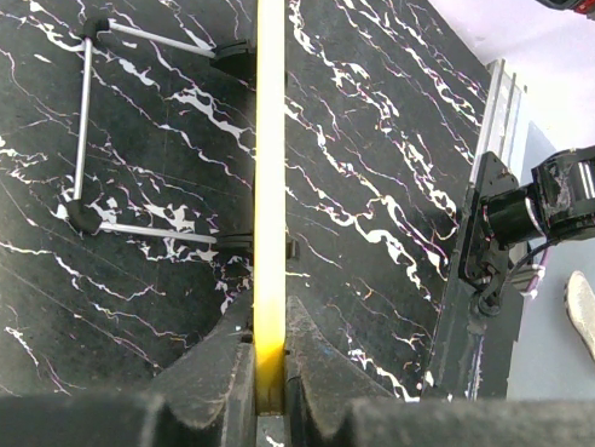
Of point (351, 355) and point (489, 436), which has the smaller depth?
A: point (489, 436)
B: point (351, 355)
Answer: A
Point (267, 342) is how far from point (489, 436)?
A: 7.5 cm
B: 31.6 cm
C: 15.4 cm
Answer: A
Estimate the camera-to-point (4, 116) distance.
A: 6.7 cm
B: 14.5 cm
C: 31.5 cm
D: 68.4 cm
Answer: C
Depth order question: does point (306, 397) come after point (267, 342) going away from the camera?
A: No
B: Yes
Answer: A
